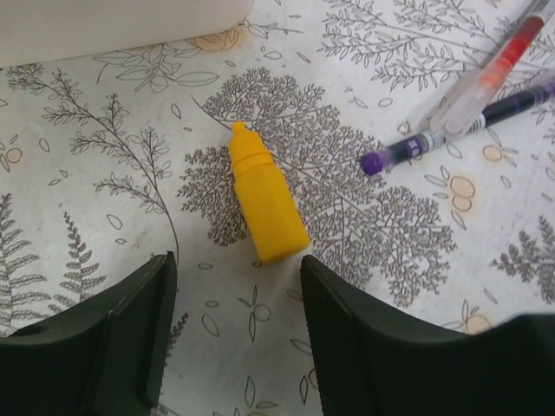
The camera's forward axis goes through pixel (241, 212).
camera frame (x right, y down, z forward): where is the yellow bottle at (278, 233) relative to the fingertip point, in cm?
(1.6, -1.1, -0.8)
